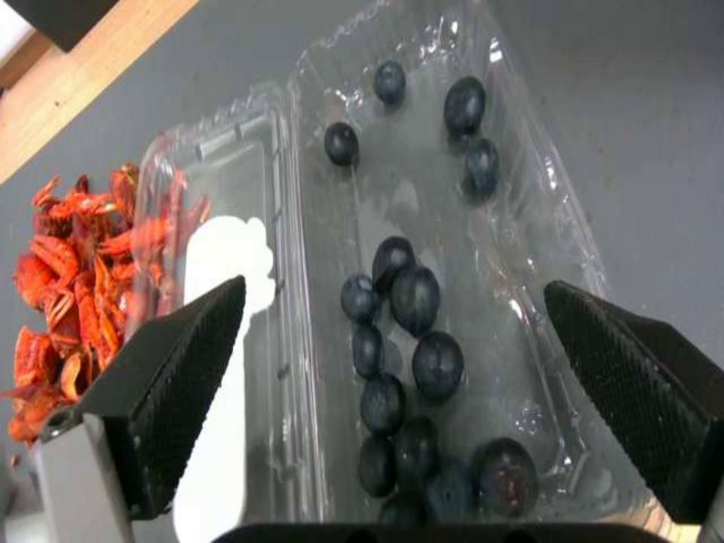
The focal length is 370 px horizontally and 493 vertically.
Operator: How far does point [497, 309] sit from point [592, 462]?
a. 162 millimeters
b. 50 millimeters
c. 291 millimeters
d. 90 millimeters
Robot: b
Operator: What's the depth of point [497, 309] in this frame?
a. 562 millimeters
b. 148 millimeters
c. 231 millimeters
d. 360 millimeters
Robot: b
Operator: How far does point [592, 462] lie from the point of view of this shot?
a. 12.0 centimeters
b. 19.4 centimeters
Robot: a
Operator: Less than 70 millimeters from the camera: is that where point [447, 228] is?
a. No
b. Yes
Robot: a
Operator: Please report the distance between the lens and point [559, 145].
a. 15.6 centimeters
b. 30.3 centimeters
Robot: a
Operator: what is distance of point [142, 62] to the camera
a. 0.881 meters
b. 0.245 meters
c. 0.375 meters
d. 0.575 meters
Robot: c
